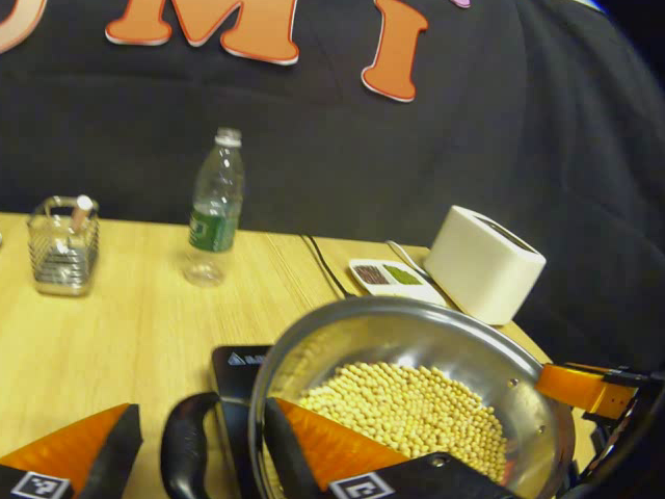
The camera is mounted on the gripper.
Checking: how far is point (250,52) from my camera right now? 42.6cm
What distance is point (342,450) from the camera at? 9.5cm
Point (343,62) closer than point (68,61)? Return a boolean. False
